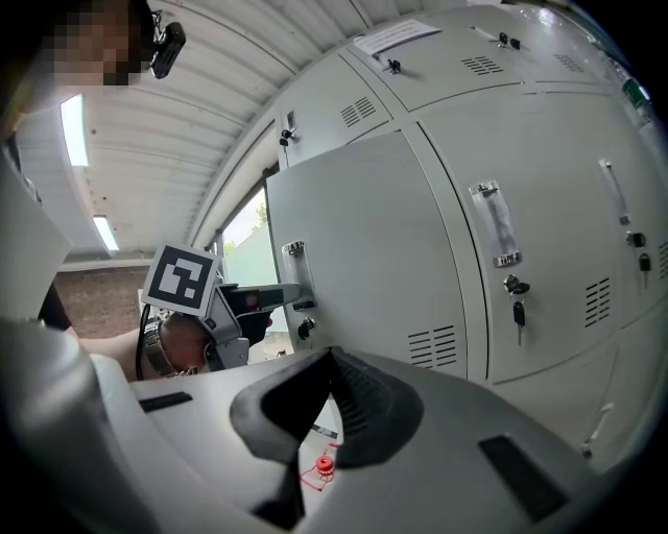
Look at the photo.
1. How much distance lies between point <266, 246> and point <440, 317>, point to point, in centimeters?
Somewhere around 171.0 cm.
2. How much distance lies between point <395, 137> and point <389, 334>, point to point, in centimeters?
Somewhere around 32.0 cm.
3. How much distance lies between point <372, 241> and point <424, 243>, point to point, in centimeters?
Somewhere around 7.4 cm.
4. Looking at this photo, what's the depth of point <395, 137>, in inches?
Looks like 8.2 in.
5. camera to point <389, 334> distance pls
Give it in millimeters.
Point <389, 334> sits about 221 mm away.
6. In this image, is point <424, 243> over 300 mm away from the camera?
No.
